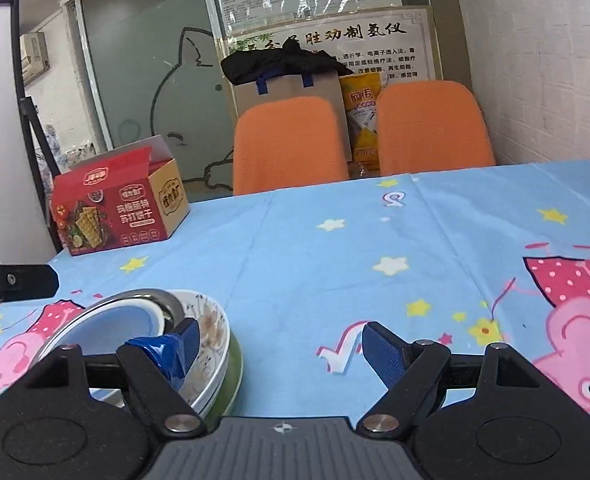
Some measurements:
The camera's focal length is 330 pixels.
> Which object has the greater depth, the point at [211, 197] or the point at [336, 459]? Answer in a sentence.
I'd go with the point at [211, 197].
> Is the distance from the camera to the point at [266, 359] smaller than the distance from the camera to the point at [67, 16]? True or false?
true
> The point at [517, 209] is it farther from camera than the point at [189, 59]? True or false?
false
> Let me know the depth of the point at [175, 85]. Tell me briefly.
Maybe 1.45 meters.
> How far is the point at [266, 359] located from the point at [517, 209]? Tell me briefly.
Roughly 0.38 meters.
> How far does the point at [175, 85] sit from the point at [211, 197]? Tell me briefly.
Close to 0.61 meters.
